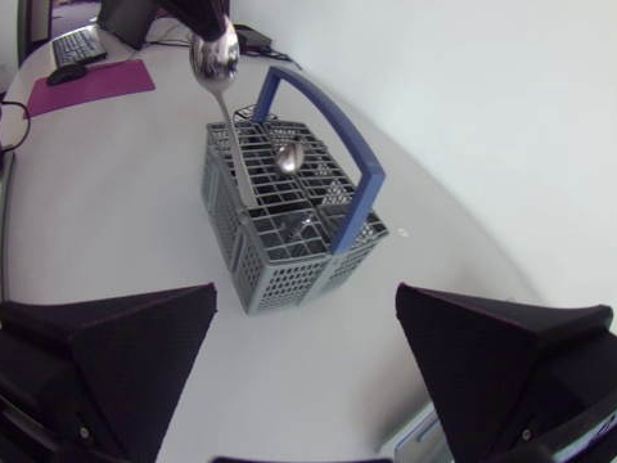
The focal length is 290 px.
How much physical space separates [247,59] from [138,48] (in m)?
0.381

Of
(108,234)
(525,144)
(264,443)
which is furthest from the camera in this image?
(525,144)

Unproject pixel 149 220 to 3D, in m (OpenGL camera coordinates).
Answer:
(-0.216, 0.013, -0.356)

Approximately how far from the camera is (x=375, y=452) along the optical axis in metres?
0.256

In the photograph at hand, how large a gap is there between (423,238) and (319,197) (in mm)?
307

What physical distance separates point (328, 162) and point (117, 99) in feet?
1.699

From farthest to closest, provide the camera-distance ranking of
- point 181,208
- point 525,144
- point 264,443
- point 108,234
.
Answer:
point 525,144 > point 181,208 > point 108,234 > point 264,443

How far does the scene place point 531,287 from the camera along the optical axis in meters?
0.566

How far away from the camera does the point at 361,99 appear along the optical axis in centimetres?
81.7

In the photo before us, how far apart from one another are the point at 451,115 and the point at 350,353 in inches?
24.00

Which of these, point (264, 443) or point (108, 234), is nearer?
point (264, 443)

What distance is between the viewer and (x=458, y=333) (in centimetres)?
6.6

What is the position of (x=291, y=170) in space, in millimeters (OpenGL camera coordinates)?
(-18, 64, -303)

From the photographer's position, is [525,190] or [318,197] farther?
[525,190]

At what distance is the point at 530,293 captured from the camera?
0.546 m

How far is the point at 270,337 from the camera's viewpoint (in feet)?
1.040

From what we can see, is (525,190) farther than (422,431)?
Yes

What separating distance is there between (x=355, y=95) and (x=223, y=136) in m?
0.637

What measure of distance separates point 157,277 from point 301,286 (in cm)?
17.2

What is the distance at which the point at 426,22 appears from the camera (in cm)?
57.0

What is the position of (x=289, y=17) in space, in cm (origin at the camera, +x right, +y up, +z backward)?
(-7.3, 82.0, -90.4)

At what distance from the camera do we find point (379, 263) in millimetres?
449

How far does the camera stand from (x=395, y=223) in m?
0.527
